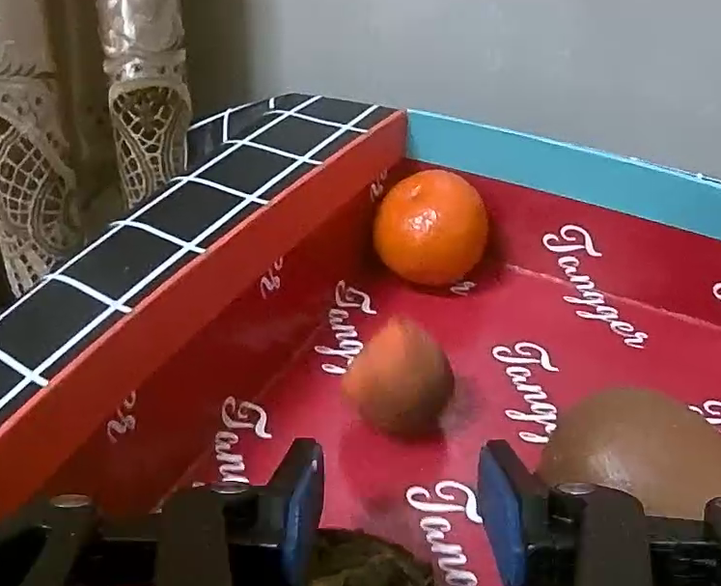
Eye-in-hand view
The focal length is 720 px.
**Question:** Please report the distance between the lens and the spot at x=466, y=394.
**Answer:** 23.0 cm

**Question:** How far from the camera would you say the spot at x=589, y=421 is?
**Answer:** 15.9 cm

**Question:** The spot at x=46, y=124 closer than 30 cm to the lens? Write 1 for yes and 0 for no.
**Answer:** 0

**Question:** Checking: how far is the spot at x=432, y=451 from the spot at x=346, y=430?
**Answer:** 2.7 cm

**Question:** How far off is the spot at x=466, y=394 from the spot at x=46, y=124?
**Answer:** 36.0 cm

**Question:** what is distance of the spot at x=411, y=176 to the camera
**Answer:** 26.6 cm

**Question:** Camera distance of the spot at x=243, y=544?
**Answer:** 9.7 cm

